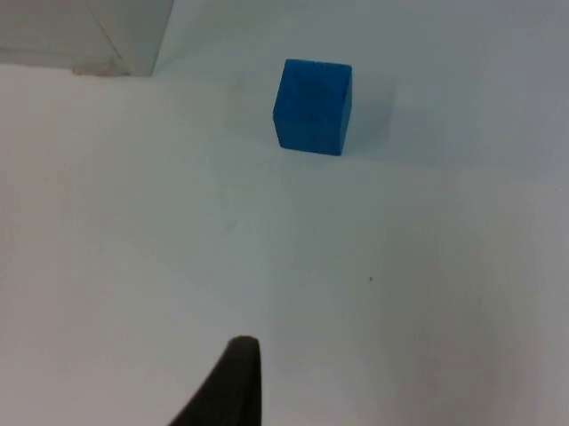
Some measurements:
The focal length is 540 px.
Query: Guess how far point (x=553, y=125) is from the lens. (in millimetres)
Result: 413mm
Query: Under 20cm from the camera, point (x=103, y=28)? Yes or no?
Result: no
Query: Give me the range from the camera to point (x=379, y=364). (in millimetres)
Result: 366mm
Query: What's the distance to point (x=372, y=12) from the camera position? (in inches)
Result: 18.4in
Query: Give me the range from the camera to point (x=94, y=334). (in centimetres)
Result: 39.4cm
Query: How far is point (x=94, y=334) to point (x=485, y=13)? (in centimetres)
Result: 40.3cm
